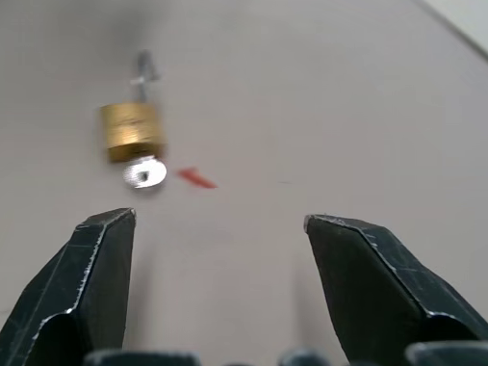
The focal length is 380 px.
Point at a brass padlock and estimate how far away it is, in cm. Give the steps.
Position in the image: (132, 123)
Endpoints: (102, 124), (158, 117)
Span in pixels = sqrt((158 - 102)^2 + (124 - 117)^2) = 56 px
True span ≈ 2.5 cm
Distance from the camera = focal length * true span / span in pixels = 380 * 2.5 / 56 = 17.0 cm
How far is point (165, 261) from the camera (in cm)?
13.8
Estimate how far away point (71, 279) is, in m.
0.065
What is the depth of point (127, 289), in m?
0.095
